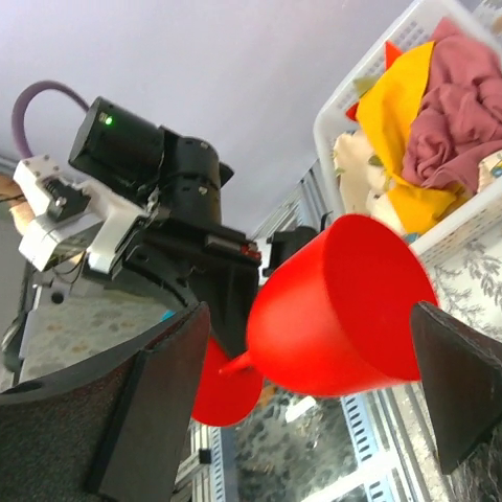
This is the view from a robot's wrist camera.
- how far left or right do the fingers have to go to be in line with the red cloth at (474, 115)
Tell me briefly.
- 0.163 m right or so.
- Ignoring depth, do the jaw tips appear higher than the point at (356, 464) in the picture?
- Yes.
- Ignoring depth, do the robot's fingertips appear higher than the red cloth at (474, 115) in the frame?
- No.
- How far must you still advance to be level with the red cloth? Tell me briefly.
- Close to 0.291 m.
